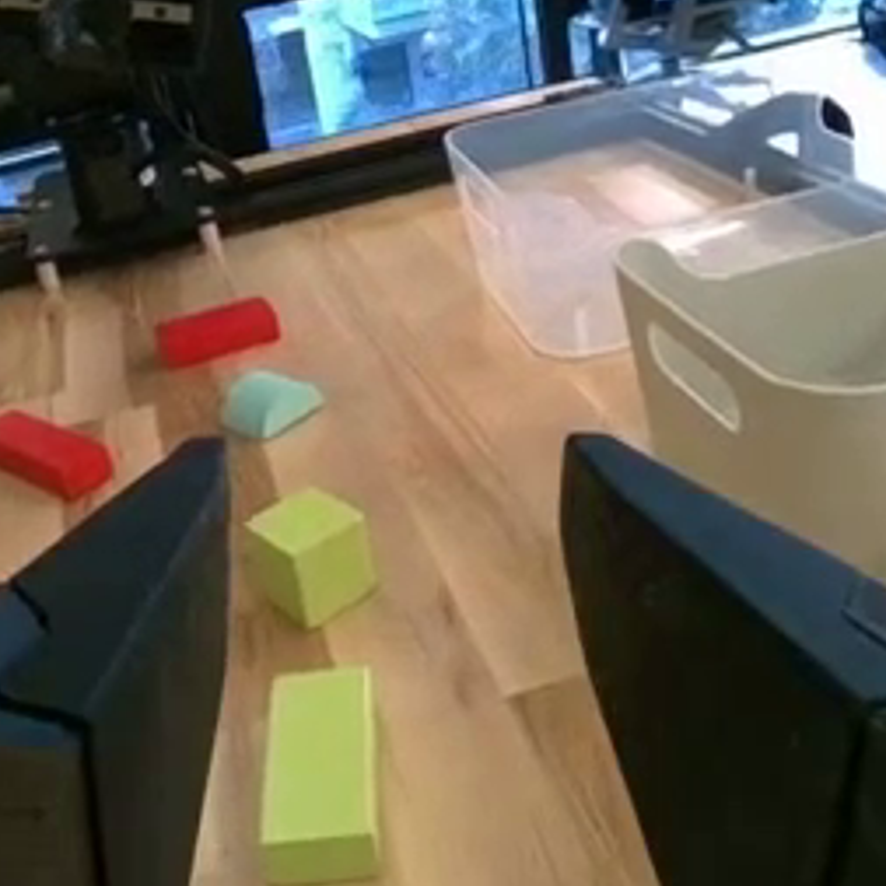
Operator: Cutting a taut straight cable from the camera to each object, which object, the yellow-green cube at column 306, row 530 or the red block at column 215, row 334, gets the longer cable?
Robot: The red block
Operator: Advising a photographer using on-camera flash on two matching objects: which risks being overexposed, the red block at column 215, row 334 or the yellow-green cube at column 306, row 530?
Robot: The yellow-green cube
